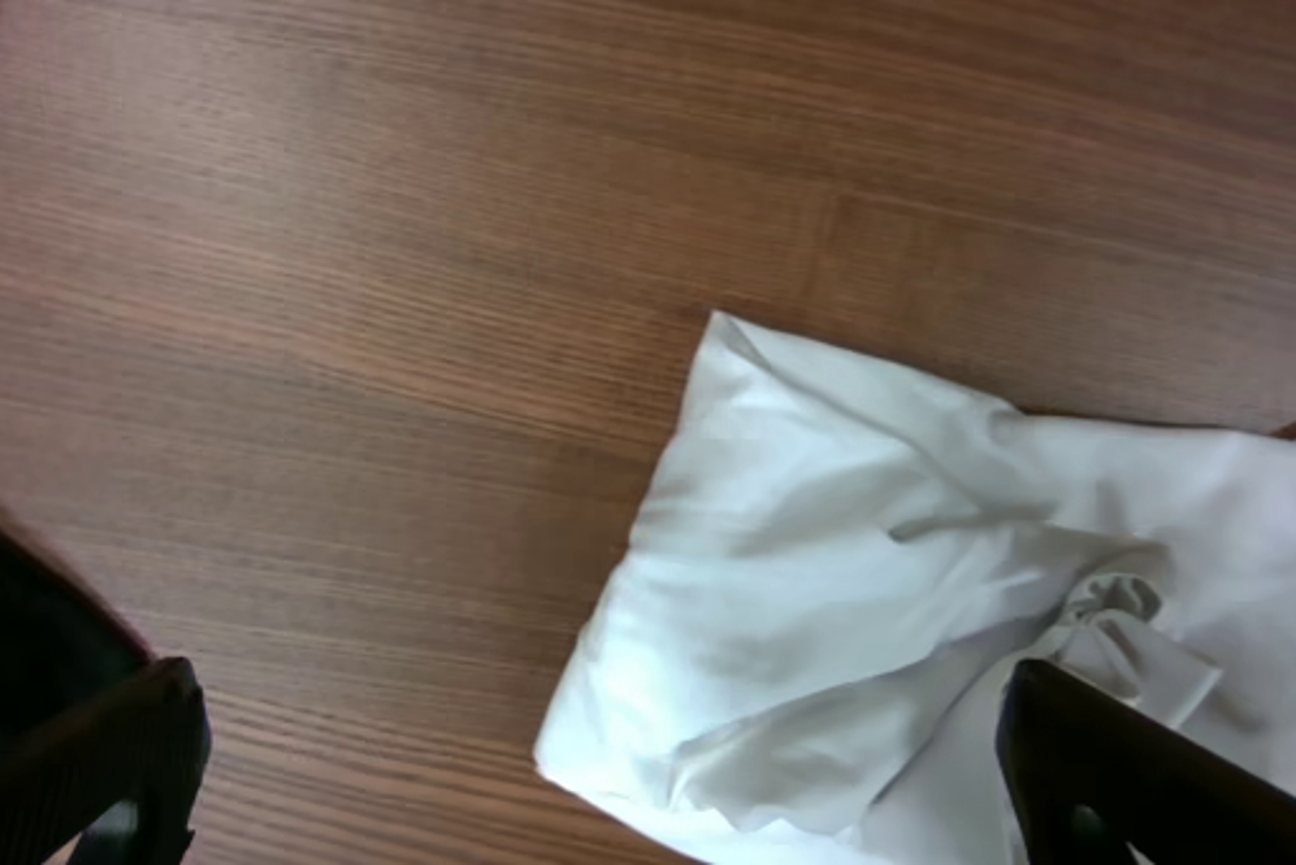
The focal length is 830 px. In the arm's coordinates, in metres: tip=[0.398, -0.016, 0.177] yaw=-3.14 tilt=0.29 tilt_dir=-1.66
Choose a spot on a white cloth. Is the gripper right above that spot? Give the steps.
White cloth: pixel (899, 536)
Going straight down, the gripper lands at: (591, 417)
Gap right in the picture ≈ 0.110 m
Gap up in the picture ≈ -0.042 m
Picture right, in the arm's axes = (cos(yaw), sin(yaw)) = (cos(-3.14), sin(-3.14)) = (-1.000, -0.002)
Picture up, in the arm's axes = (-sin(yaw), cos(yaw)) = (0.002, -1.000)
Move = gap right × picture right + gap up × picture up = 0.110 × (-1.000, -0.002) + (-0.042) × (0.002, -1.000) = (-0.110, 0.042) m
Goal = tip + move = (0.398, -0.016) + (-0.110, 0.042) = (0.288, 0.026) m
Length of the move = √((-0.110)² + 0.042²) = 0.118 m
Lined up (within 0.02 m)? 0.118 ≥ 0.02, so no
